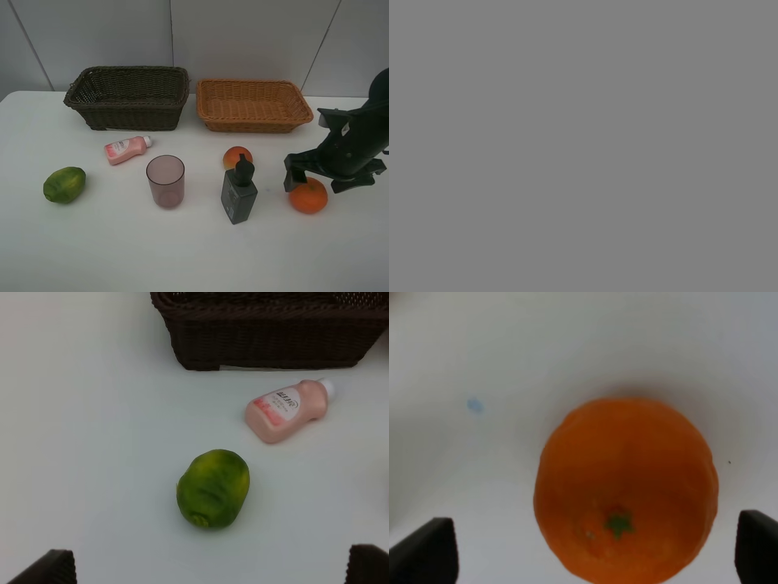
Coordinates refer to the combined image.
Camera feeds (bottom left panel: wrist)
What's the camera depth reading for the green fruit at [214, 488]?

The green fruit at [214, 488] sits about 35.7 cm away.

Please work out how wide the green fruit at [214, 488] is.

About 5.9 cm.

